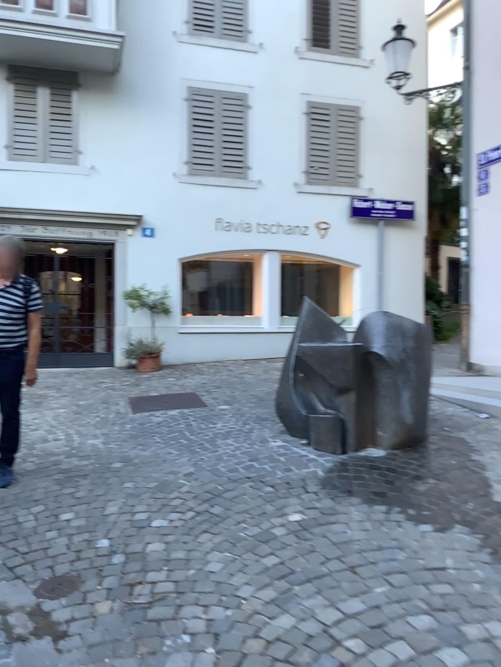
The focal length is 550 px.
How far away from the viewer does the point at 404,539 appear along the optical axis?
112 inches

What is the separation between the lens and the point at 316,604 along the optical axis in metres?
2.31

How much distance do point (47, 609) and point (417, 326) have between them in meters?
3.21

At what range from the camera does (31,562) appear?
9.26ft

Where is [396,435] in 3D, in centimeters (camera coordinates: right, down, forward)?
(113, 83, 423)

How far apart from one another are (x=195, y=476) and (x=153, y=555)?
1.07m

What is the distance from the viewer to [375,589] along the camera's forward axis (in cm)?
241

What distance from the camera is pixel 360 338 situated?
14.1ft

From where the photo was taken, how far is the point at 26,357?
399 cm

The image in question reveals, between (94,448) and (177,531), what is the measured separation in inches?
72.0

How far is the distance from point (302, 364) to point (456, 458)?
1.33 m

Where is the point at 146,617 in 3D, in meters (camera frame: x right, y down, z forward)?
(-0.43, 1.21, 2.30)

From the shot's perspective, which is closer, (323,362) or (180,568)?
(180,568)

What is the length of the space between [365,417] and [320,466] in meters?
0.60

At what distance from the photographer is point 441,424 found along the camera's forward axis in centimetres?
474

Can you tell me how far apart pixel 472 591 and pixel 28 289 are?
3.31 metres

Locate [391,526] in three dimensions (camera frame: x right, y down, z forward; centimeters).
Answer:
(77, 109, 300)

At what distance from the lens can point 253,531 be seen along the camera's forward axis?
300 centimetres

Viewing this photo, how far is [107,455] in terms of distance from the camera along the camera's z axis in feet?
14.6
